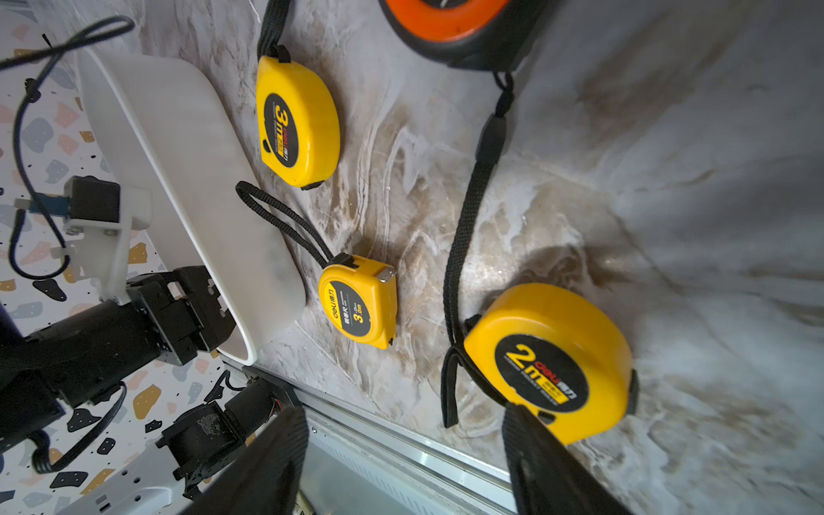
Aiming the tool tip at the strap at (493,134) without moving forward requires 32 mm to the right and 77 mm up.
